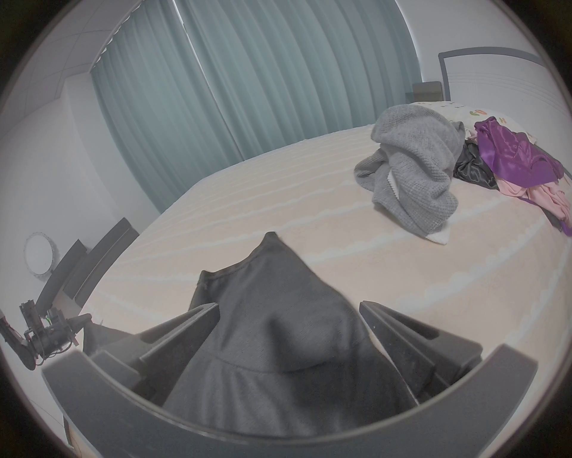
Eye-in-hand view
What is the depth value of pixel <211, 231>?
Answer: Approx. 32.3 centimeters
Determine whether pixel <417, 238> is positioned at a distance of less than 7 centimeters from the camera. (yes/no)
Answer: No
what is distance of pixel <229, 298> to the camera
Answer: Approx. 15.5 centimeters
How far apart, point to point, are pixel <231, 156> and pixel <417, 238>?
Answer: Approx. 153.8 centimeters
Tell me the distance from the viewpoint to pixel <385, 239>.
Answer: Approx. 15.7 centimeters
